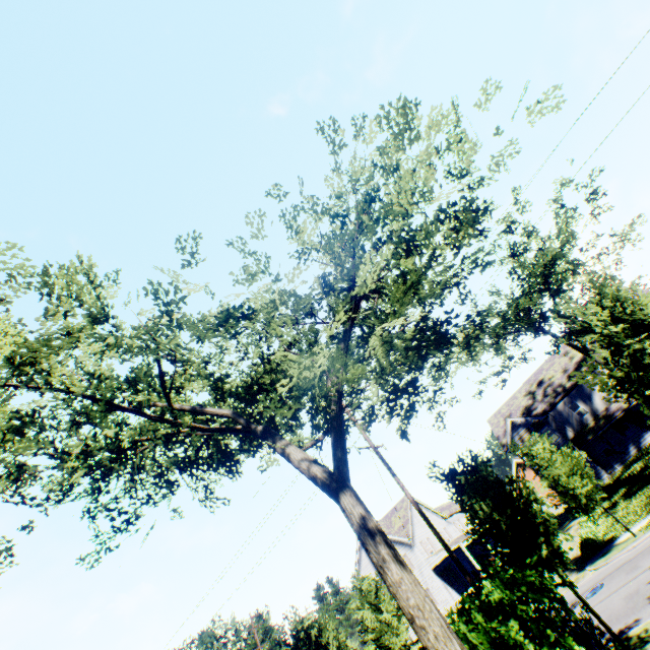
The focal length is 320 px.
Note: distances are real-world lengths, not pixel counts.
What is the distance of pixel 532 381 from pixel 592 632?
37.0 meters

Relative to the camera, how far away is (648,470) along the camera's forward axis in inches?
895

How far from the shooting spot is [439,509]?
48.8m

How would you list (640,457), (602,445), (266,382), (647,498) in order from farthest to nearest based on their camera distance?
(602,445) → (640,457) → (647,498) → (266,382)

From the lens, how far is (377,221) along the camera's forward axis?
8.73 metres

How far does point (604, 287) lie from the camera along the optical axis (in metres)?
10.2

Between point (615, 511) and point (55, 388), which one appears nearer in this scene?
point (55, 388)

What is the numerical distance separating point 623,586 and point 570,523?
62.6 ft

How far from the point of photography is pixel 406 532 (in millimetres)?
37656

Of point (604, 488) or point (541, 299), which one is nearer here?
point (541, 299)

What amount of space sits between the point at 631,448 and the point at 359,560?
31.6 m

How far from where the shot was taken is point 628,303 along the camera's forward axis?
9.55 meters

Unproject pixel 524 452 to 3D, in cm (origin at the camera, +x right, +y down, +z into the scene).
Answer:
(1275, 814, 2077)

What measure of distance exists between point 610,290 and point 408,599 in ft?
31.9

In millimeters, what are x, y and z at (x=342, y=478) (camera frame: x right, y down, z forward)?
(337, 2915, 6156)

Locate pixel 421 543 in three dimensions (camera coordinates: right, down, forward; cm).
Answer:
(1121, 2530, 3756)

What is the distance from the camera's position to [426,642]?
172 inches

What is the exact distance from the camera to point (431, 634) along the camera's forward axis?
4.37 meters

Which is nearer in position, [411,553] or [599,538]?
[599,538]

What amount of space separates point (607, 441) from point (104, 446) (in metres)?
39.6

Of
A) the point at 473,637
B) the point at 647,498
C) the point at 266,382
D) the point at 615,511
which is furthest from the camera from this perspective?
the point at 615,511

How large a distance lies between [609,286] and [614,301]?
46.2 inches

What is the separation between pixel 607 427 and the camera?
29.5 m
